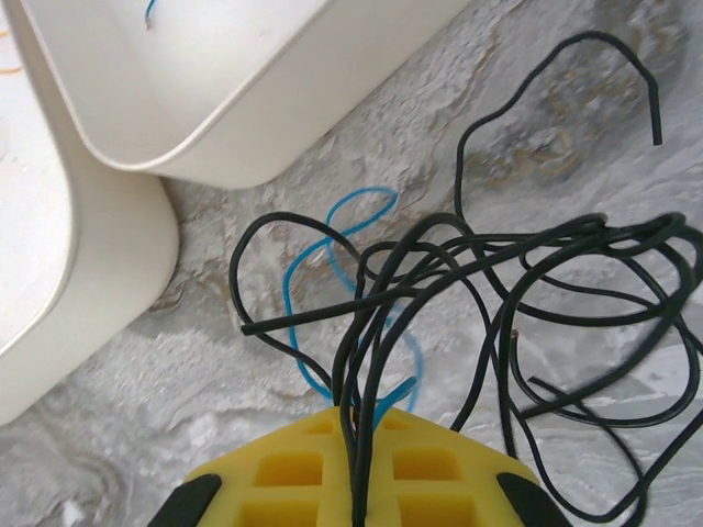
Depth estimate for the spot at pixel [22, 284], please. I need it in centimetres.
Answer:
32.6 centimetres.
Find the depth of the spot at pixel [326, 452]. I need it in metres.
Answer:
0.070 metres.
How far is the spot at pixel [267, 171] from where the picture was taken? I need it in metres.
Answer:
0.221 metres.
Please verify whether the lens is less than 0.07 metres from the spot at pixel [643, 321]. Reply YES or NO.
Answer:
NO.
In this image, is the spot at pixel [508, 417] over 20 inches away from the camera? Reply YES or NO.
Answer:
NO.
